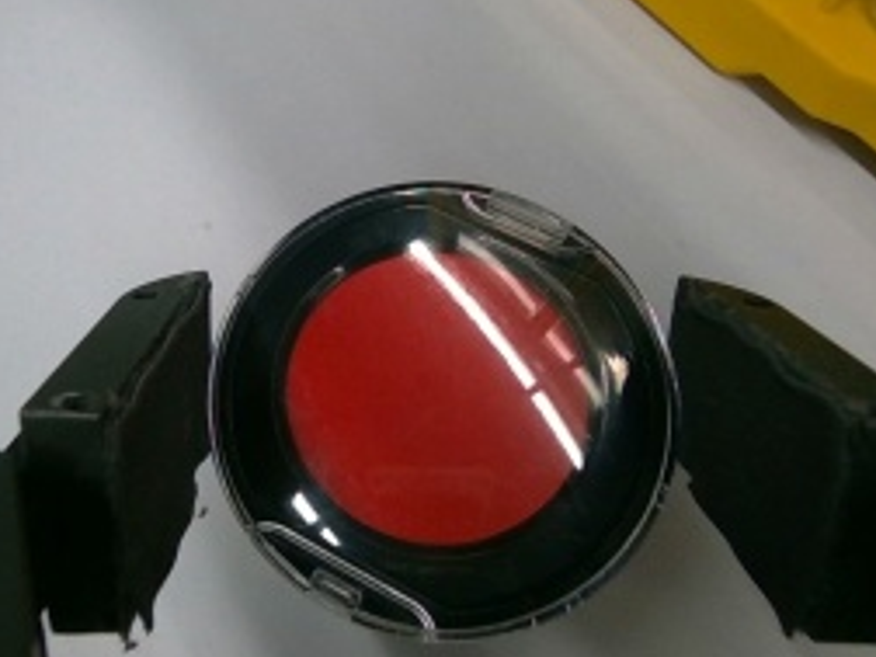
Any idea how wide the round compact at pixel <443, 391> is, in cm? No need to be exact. 5
